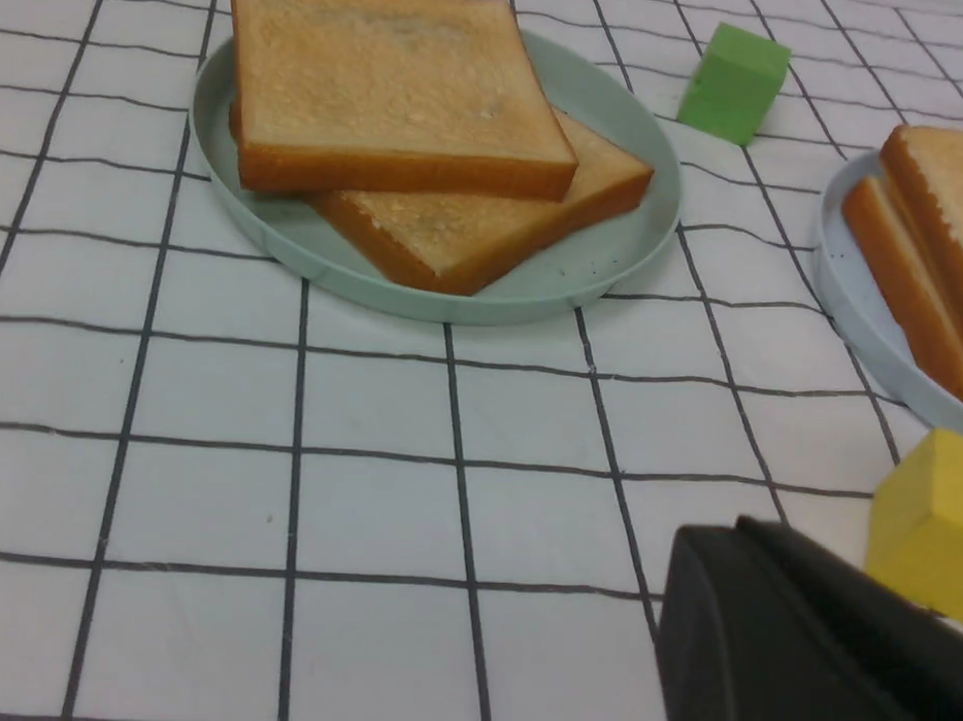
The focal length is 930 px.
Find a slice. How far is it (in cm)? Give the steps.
Position in the image: (394, 104)
Endpoints: (237, 84), (543, 92)
Span in the image = √((543 − 237)² + (92 − 84)²) = 306 px
Real span ≈ 11.1 cm
Distance from the camera = focal length × real span / span in the image = 930 × 11.1 / 306 = 33.7 cm
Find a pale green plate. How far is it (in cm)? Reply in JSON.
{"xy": [568, 274], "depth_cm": 32.4}
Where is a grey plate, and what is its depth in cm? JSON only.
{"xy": [843, 279], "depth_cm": 35.1}
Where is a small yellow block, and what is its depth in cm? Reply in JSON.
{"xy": [944, 557], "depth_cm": 24.5}
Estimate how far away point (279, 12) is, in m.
0.34
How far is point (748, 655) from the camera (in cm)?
9.0
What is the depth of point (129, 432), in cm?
25.2
